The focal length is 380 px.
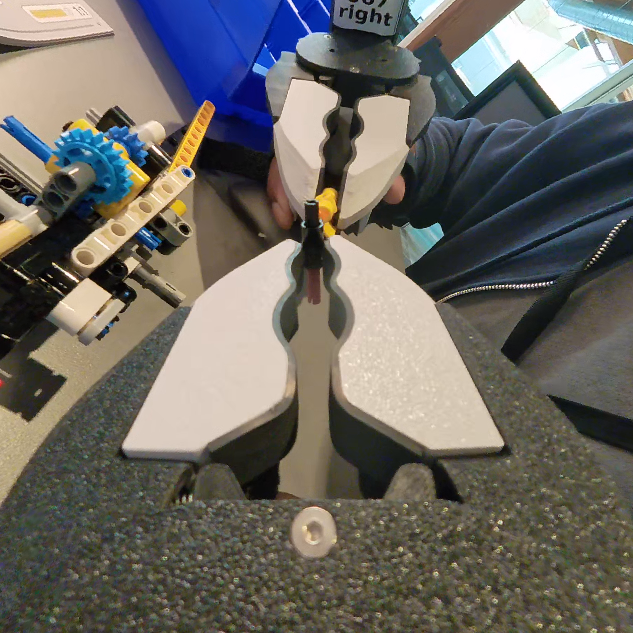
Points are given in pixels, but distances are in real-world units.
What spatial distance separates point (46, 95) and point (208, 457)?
0.20 m

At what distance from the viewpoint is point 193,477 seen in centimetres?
6.5

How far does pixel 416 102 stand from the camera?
0.632 ft

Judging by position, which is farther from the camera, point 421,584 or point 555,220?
point 555,220

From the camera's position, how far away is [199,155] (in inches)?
8.96

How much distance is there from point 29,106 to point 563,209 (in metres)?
0.36

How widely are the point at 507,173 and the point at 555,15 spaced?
18.603 ft

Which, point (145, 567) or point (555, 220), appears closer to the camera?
point (145, 567)

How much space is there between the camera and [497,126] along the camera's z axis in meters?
0.39

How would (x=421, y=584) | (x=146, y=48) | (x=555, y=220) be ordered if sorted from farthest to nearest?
(x=555, y=220) → (x=146, y=48) → (x=421, y=584)

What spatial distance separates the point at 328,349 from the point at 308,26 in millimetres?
353

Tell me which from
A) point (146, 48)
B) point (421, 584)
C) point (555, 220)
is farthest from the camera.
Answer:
point (555, 220)

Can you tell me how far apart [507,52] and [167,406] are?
18.393 ft

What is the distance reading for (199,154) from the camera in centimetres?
22.7

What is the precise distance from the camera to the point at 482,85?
3973 mm

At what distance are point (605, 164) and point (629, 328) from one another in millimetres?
139

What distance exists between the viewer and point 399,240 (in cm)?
44.9

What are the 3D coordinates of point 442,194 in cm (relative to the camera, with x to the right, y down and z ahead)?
(14.1, -13.7, 41.1)

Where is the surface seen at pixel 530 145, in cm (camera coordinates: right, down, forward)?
(20.9, -16.8, 35.4)

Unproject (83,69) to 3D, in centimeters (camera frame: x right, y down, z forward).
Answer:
(-12.5, -13.3, 19.2)

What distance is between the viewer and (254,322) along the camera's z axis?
9.1 centimetres

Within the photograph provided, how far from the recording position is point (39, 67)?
17.1 centimetres
